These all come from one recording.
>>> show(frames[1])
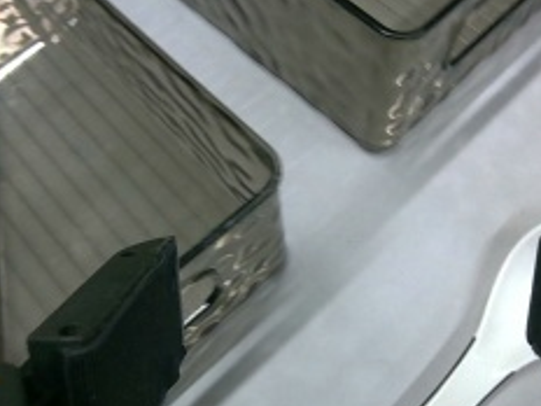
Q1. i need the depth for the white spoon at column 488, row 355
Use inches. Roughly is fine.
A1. about 7 inches

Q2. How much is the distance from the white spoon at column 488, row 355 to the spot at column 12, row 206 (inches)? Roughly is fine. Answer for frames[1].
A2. about 8 inches

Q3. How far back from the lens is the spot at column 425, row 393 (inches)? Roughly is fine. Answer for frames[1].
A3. about 7 inches

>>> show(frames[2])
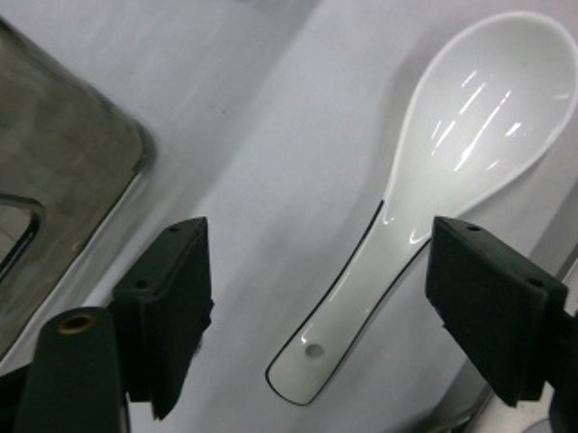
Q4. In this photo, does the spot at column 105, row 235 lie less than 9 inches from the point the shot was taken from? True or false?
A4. true

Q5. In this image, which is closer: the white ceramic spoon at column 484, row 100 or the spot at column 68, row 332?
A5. the spot at column 68, row 332

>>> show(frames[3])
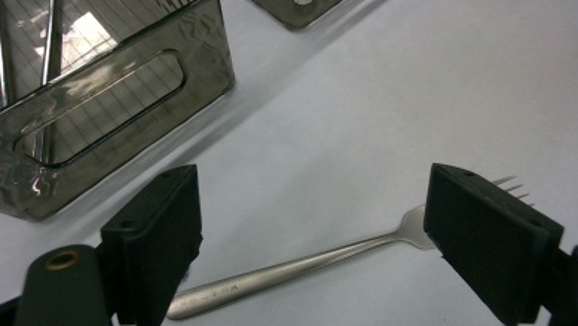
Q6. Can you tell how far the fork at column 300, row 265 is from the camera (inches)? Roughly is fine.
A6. about 7 inches

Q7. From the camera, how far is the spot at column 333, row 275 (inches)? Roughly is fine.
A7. about 7 inches

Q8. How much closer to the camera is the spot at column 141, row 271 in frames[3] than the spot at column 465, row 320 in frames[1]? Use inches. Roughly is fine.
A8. 5 inches

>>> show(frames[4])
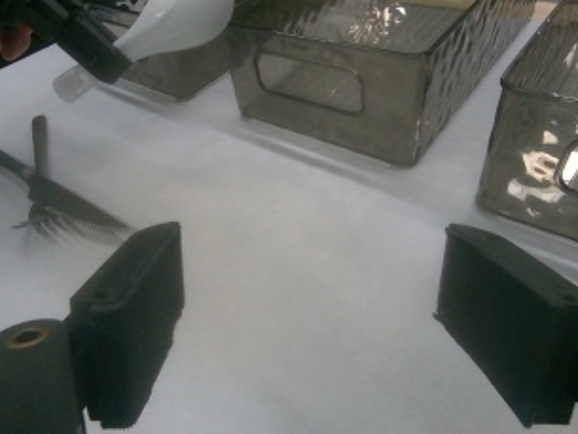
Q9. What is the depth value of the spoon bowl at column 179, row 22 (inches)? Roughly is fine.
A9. about 10 inches

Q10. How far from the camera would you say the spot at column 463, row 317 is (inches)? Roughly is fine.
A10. about 4 inches

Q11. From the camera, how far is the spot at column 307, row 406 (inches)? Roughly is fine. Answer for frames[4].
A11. about 7 inches

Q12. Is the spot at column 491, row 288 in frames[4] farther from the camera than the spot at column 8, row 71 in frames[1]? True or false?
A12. false

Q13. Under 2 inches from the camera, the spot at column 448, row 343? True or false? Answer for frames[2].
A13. false

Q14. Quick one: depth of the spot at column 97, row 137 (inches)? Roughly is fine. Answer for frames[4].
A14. about 13 inches

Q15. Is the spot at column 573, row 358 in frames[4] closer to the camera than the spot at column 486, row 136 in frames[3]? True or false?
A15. true

